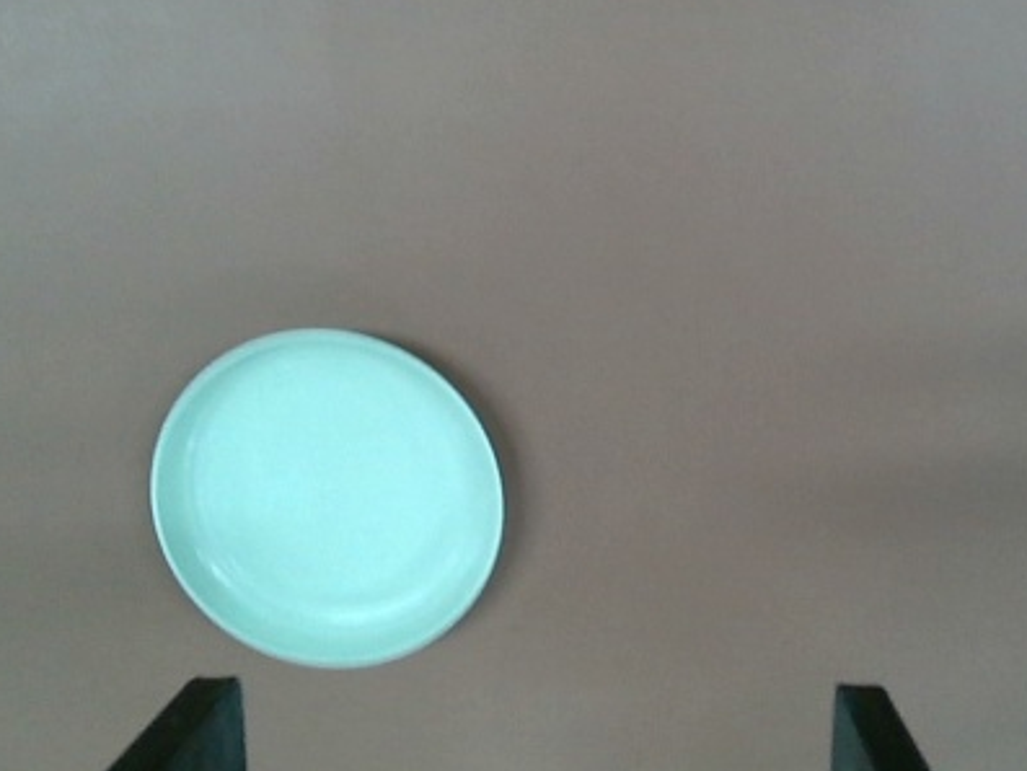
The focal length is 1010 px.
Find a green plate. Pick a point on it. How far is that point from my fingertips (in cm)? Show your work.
Where the fingertips would meet: at (548, 707), depth ≈ 16.4 cm
Green plate: at (327, 498), depth ≈ 58.3 cm
Forward = object depth - fingertip depth = 58.3 - 16.4 = 41.9 cm
Right of the fingertips ≈ -15.6 cm
Down from the fingertips ≈ 3.1 cm
Straight-line distance = sqrt(forward^2 + right^2 + down^2) = sqrt(41.9^2 + (-15.6)^2 + 3.1^2) = 44.8 cm
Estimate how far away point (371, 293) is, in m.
0.57
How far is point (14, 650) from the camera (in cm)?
60.6
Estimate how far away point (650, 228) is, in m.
0.56
